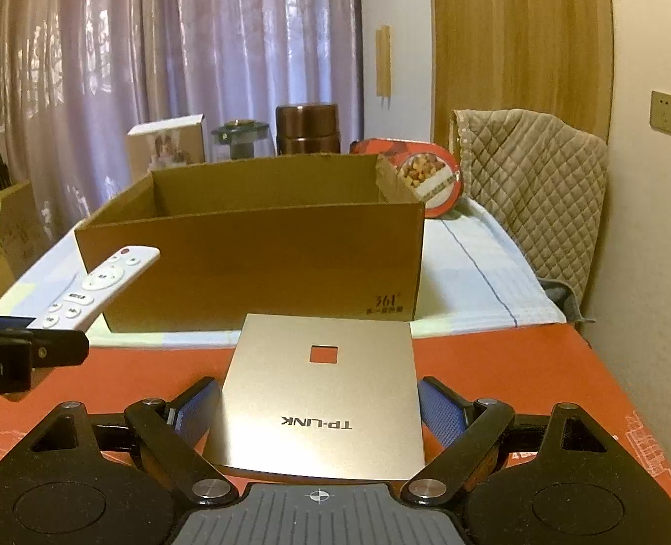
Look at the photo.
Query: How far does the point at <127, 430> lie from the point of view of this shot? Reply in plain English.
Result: Around 77 mm.
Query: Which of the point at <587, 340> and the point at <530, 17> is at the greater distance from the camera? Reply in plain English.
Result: That's the point at <587, 340>.
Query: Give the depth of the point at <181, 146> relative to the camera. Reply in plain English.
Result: 543 mm, roughly.
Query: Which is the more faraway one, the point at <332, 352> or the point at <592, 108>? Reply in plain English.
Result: That would be the point at <592, 108>.
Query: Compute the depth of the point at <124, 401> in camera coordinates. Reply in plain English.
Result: Roughly 269 mm.
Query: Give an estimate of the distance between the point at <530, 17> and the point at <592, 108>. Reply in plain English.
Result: 269 mm
